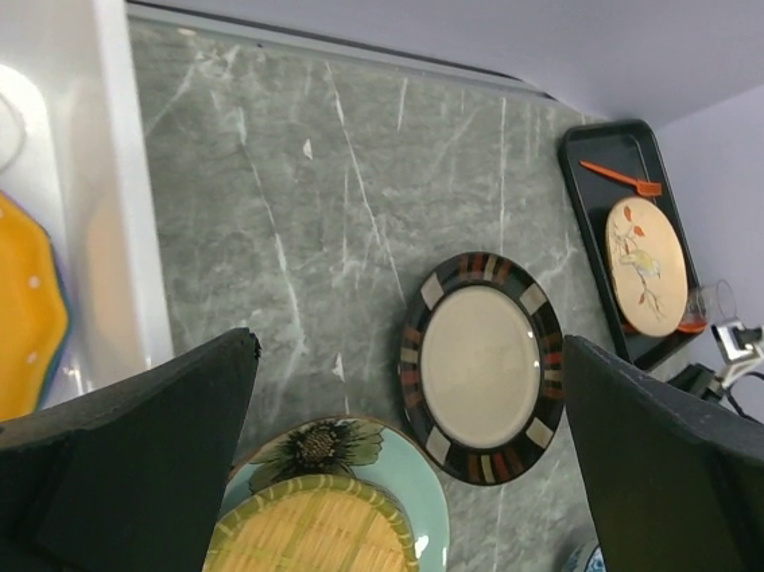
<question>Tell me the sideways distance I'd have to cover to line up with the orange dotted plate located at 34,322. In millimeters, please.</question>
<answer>left by 207 millimeters</answer>
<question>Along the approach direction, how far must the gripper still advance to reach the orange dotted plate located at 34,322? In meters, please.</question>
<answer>0.077 meters</answer>
